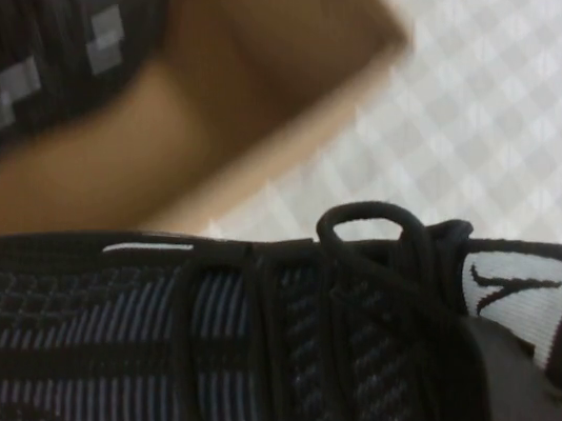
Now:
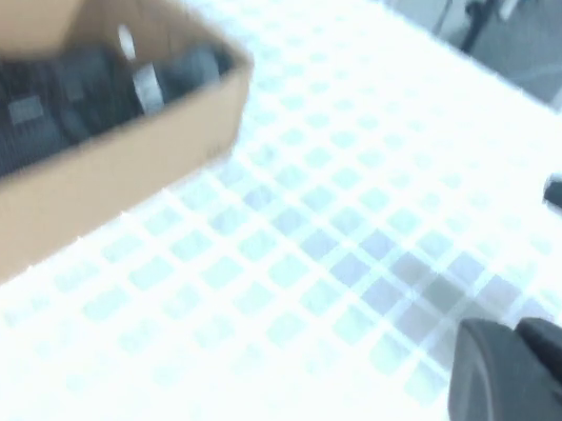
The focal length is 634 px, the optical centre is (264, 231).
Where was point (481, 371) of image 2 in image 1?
on the gripper
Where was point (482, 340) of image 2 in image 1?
on the gripper
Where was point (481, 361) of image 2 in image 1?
on the gripper
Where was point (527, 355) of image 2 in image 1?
on the gripper
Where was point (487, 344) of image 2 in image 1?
on the gripper
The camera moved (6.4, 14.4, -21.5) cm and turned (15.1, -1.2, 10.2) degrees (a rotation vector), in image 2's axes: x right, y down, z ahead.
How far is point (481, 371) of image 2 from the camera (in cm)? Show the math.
Same point in image 1: it moves with the camera, so can't triangulate
Depth ≈ 9.6 cm
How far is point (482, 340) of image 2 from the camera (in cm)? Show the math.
Same point in image 1: it moves with the camera, so can't triangulate
Depth ≈ 10.0 cm
